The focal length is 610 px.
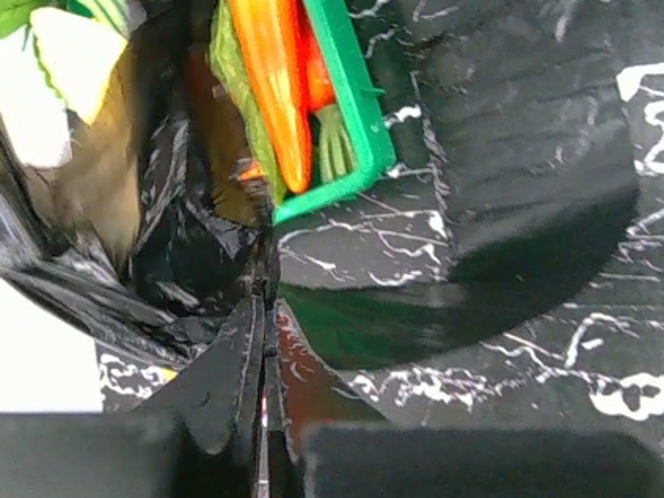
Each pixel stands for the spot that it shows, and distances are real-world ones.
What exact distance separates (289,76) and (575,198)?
7.44 inches

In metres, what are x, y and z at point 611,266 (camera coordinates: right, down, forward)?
(0.159, 0.010, 0.365)

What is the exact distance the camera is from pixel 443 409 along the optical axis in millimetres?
433

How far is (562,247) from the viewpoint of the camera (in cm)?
37.8

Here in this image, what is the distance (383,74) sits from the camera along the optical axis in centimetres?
42.7

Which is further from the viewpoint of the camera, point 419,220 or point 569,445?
point 419,220

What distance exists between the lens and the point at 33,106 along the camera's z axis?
612mm

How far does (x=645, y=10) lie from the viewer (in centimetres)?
33.9

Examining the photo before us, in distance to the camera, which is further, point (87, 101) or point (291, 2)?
point (87, 101)

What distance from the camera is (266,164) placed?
404mm

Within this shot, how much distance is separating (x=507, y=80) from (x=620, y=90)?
6.3 cm

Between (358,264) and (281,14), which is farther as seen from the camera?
(358,264)

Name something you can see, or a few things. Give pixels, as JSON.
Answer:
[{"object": "glossy black trash bag", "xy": [168, 245]}]

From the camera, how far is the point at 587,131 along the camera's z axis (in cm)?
36.2

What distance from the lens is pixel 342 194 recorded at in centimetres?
38.4

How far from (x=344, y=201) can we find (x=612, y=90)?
0.617ft

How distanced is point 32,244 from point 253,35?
292 millimetres

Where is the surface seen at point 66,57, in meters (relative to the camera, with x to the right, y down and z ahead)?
(-0.203, -0.147, 0.447)
